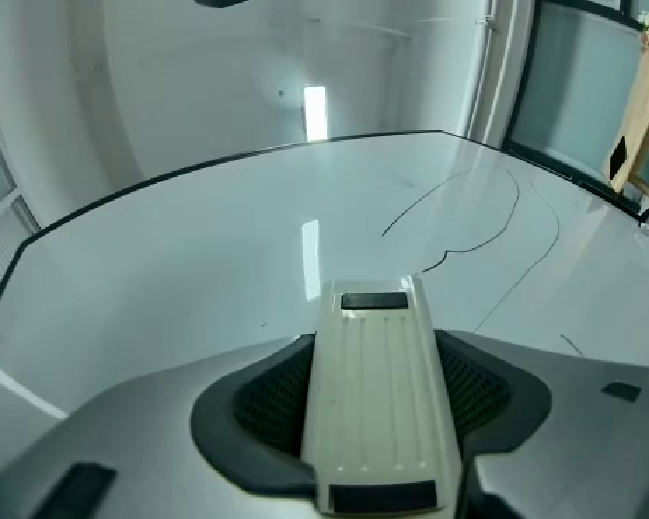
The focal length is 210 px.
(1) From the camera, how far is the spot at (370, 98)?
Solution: 2.013 m
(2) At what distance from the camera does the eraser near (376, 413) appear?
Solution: 0.065 m
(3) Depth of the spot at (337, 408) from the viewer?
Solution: 0.068 m
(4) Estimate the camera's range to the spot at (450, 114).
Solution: 1.598 m
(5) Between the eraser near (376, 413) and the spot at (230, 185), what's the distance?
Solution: 0.291 m
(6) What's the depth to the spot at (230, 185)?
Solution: 0.270 m
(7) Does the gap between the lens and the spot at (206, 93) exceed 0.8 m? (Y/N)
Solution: Y
